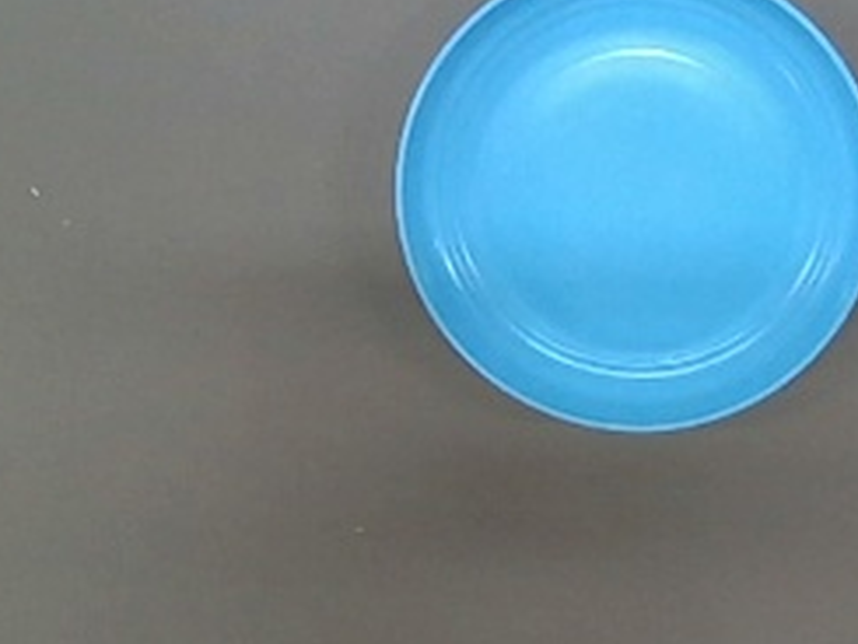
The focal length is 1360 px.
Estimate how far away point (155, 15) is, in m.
0.56
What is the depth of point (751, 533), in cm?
61.1
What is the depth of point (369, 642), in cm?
62.3
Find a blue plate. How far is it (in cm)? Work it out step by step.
Location: (642, 190)
Endpoints: (421, 82), (857, 300)
Apparent size = sqrt((857 - 421)^2 + (300 - 82)^2) = 487 px
Physical size: about 19.8 cm
Depth = focal length * physical size / apparent size = 1360 * 19.8 / 487 = 55.3 cm
